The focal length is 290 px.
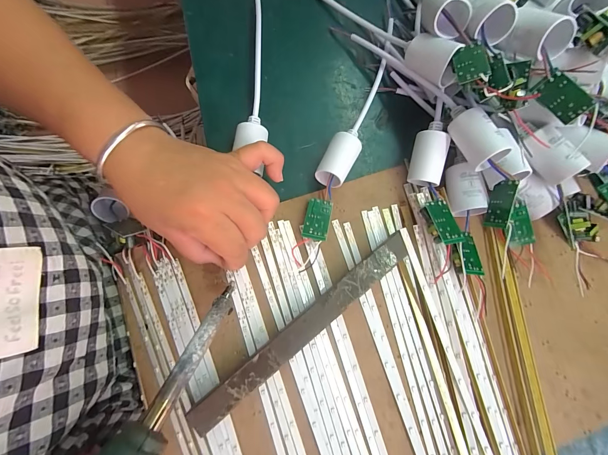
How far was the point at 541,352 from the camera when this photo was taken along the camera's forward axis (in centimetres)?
24.9

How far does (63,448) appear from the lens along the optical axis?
7.11 inches

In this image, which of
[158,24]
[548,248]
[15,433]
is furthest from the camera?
[158,24]

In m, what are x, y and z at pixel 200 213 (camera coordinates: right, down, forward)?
(-0.066, -0.009, 0.187)

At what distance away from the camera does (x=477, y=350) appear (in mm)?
237

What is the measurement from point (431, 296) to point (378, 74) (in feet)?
0.685

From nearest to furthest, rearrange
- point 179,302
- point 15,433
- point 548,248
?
1. point 15,433
2. point 179,302
3. point 548,248

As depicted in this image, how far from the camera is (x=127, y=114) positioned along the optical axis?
20.4 centimetres

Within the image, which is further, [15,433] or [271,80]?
[271,80]

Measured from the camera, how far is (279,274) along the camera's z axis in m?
0.250

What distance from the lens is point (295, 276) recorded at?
9.84 inches

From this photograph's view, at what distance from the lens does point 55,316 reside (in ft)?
0.563

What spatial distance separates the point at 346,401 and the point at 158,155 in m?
0.233

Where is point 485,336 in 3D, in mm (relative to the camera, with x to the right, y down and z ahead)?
(149, 90, 240)

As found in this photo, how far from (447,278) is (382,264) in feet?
0.181

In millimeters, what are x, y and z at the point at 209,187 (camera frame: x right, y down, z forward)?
(-62, -27, 193)

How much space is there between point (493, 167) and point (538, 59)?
0.082m

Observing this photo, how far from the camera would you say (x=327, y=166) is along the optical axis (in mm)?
244

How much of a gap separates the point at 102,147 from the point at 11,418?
0.524ft

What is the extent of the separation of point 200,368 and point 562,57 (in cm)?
36.0

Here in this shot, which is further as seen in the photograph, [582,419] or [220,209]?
[582,419]

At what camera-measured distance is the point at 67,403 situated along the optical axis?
0.561ft
